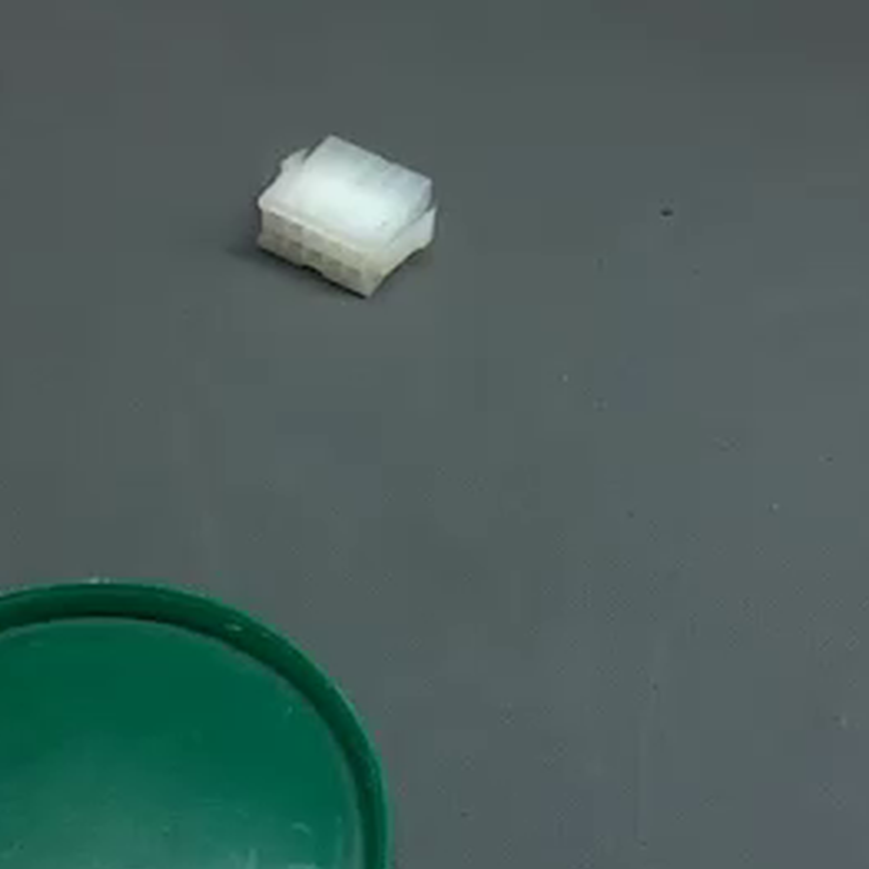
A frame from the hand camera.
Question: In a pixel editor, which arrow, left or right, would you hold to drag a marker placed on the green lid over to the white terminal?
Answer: Right.

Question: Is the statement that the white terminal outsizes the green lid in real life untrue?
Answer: Yes.

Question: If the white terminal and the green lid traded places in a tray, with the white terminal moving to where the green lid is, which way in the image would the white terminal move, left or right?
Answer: Left.

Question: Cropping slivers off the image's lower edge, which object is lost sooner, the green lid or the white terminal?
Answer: The green lid.

